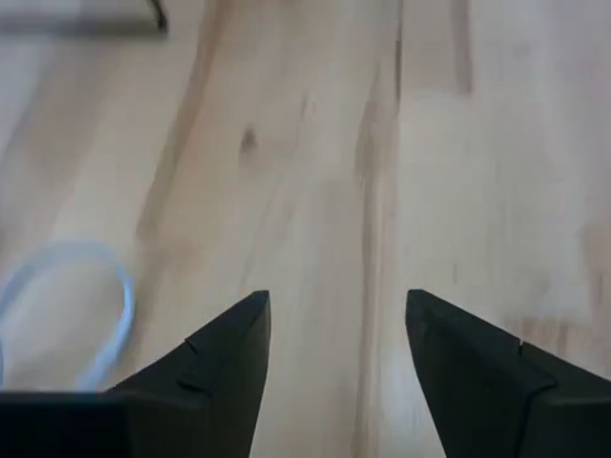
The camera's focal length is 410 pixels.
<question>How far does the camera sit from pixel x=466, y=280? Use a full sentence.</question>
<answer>The camera's distance to pixel x=466, y=280 comes out to 19.1 cm.</answer>
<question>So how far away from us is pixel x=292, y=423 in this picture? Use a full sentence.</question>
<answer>The image puts pixel x=292, y=423 at a depth of 16.6 cm.</answer>
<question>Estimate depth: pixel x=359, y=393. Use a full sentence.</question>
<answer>Pixel x=359, y=393 is at a depth of 17.0 cm.</answer>
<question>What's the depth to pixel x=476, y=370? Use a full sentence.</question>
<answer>The image puts pixel x=476, y=370 at a depth of 7.2 cm.</answer>
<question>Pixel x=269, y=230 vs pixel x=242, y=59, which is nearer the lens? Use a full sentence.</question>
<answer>Of pixel x=269, y=230 and pixel x=242, y=59, the shallower in depth is pixel x=269, y=230.</answer>
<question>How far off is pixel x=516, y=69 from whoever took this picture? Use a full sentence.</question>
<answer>From where the picture was taken, pixel x=516, y=69 is about 25.2 cm away.</answer>
